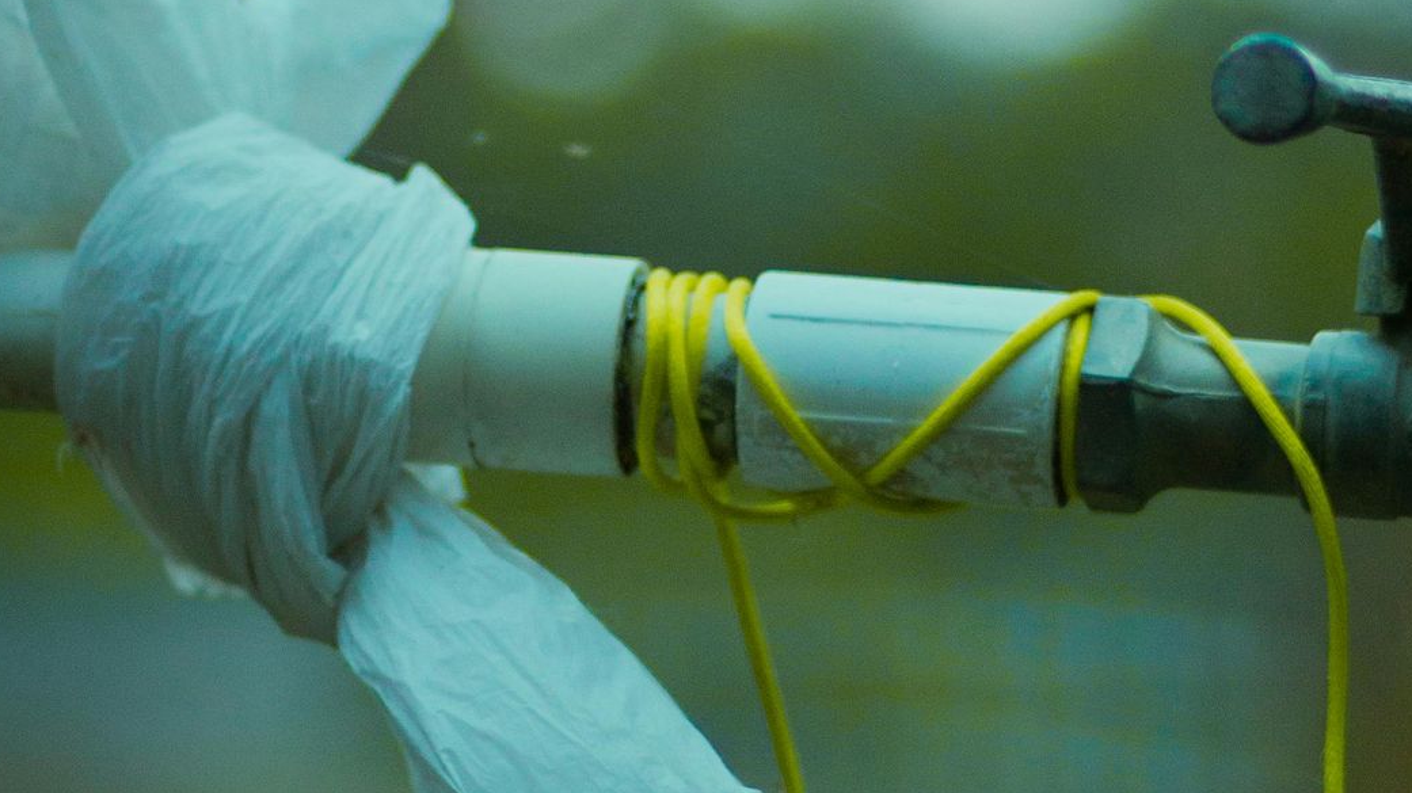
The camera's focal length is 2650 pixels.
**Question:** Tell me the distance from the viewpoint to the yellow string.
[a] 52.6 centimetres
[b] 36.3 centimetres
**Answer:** b

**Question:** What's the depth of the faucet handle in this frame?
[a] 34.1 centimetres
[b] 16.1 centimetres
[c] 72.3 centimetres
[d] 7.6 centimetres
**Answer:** a

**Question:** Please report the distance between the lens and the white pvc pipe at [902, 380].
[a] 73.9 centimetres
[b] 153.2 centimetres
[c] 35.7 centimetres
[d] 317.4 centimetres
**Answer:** c

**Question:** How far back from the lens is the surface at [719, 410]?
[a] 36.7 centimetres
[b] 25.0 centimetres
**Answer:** a

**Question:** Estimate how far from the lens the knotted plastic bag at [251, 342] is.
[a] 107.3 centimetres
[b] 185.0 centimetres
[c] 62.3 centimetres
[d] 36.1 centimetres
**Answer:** d

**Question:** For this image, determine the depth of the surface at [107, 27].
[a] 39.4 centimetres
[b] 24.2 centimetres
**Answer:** a

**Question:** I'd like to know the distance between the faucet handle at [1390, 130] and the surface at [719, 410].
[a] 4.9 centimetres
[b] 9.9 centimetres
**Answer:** b

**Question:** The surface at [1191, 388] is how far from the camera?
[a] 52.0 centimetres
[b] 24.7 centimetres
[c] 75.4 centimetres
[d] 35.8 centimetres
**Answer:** d

